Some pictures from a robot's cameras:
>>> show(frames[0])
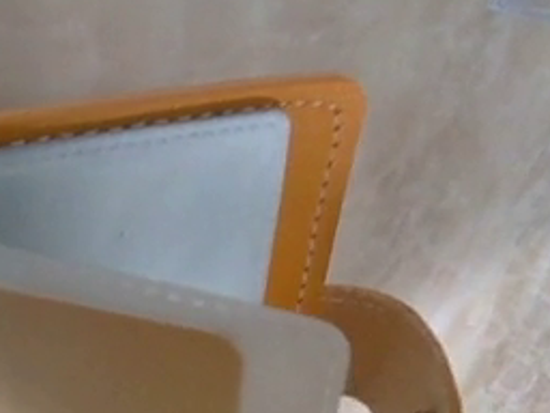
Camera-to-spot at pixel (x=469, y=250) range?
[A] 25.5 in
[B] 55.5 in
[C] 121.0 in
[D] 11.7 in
[D]

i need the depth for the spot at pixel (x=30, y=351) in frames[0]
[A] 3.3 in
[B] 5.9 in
[A]

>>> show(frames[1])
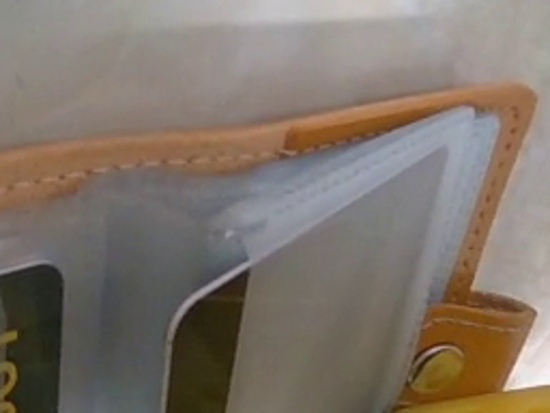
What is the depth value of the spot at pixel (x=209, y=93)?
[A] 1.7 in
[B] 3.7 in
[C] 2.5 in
[B]

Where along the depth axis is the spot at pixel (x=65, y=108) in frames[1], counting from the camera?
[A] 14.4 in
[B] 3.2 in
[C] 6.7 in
[B]

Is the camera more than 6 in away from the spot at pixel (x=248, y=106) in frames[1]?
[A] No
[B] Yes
[A]

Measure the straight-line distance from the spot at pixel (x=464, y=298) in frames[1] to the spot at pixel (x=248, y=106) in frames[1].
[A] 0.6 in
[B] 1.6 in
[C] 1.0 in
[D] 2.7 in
[D]

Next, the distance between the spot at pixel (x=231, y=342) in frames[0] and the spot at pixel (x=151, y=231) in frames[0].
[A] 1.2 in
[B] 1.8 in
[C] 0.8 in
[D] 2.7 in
[B]

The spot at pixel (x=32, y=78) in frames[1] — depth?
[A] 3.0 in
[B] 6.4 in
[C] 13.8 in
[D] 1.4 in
[A]

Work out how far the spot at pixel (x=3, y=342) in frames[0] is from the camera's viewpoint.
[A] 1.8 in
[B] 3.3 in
[B]

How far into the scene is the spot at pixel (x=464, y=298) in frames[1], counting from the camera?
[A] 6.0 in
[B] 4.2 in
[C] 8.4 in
[A]

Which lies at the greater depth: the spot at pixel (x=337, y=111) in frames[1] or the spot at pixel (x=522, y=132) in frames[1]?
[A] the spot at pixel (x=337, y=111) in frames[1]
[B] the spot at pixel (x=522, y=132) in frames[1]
[B]

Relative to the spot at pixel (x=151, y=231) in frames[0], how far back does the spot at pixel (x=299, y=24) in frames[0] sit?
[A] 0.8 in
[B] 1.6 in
[B]

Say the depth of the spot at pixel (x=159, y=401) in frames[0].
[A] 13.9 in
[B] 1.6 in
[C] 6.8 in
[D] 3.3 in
[D]

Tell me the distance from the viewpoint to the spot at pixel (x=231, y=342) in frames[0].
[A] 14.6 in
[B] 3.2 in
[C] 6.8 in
[B]

